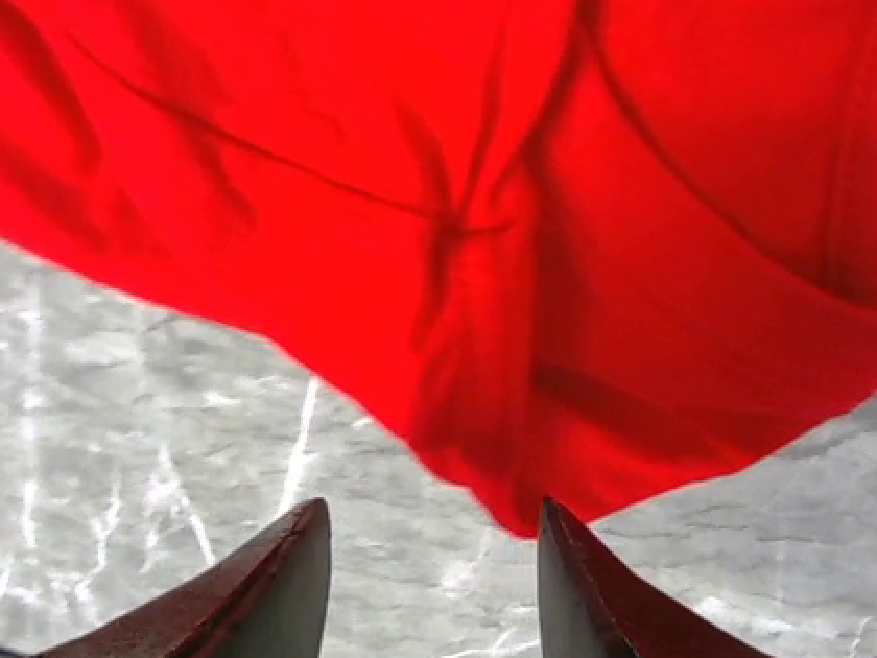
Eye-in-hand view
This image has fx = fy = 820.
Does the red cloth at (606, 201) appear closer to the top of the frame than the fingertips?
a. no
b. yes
b.
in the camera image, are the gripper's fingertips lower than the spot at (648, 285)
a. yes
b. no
a.
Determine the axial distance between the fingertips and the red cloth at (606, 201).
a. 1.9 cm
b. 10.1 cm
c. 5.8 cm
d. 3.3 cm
d.
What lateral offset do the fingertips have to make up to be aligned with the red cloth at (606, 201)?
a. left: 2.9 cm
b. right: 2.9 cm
b.
